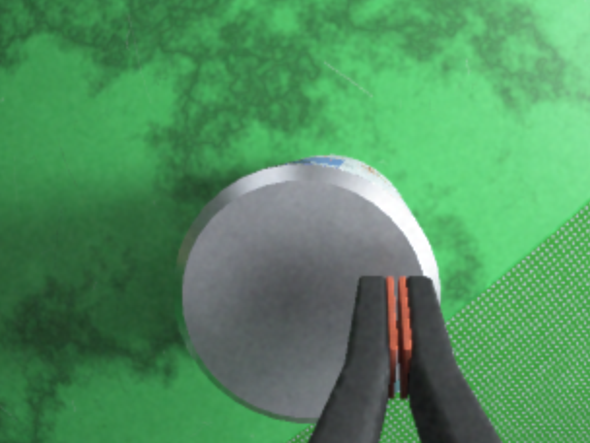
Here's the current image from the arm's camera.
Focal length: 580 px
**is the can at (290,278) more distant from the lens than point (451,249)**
No.

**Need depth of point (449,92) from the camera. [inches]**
9.6 in.

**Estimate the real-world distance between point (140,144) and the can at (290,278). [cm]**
14.3 cm.

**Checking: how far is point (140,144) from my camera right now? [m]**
0.265 m.

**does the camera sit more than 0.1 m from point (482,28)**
Yes.

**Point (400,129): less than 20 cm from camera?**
No.

